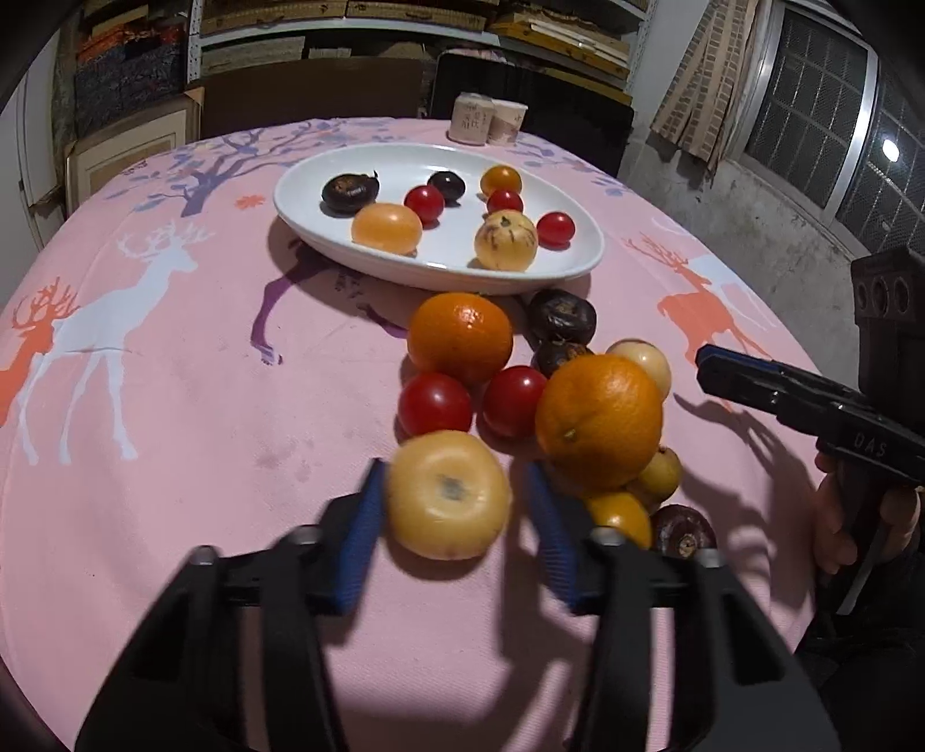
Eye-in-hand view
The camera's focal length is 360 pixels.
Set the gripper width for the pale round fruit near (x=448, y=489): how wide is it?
Approximately 0.039 meters.
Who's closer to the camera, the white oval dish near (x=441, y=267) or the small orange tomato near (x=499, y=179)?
The white oval dish.
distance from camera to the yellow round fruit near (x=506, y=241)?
Approximately 0.195 meters.
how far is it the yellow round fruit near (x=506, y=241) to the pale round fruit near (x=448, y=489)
Approximately 0.150 meters.
